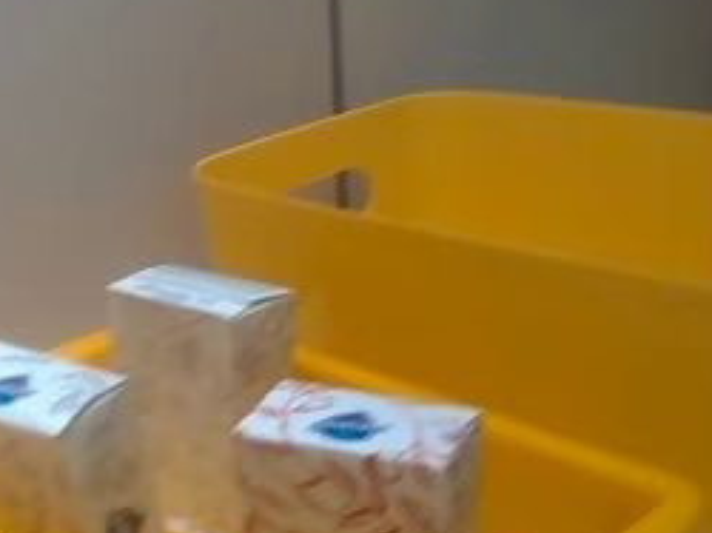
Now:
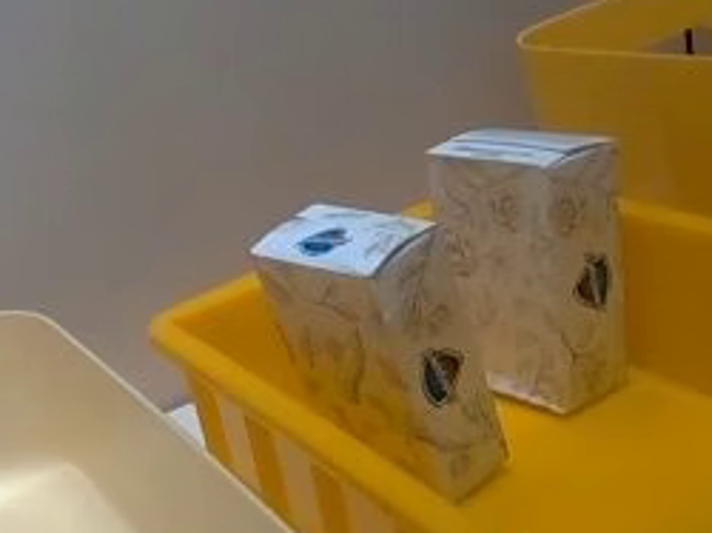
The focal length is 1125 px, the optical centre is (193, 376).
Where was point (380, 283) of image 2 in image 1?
[67, 443]
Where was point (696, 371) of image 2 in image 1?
hidden
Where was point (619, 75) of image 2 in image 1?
[292, 222]
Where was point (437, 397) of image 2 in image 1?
out of view
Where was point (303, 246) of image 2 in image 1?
out of view
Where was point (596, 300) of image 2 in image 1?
hidden
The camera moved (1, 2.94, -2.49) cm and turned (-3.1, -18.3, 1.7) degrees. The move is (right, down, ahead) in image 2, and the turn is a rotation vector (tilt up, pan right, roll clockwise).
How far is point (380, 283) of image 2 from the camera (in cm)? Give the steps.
In image 1: (67, 443)
Lens distortion: small
Corrected for the turn = (67, 443) rotated by (3.1, 18.3, -1.7) degrees = (431, 380)
Shift in y = 380 - 283 = 97 px
Pixels from centre = 380 - 376 = 4 px
Depth = (focal length * move down - pixels from centre * move ahead) / shift = (1125 * 2.94 - 4 * (-2.49)) / 97 = (3307.5 - (-9.96)) / 97 = 3317.46 / 97 = 34.2 cm
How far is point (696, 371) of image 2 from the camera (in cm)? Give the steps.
In image 1: hidden, so can't triangulate
Depth by eye: about 41.1 cm
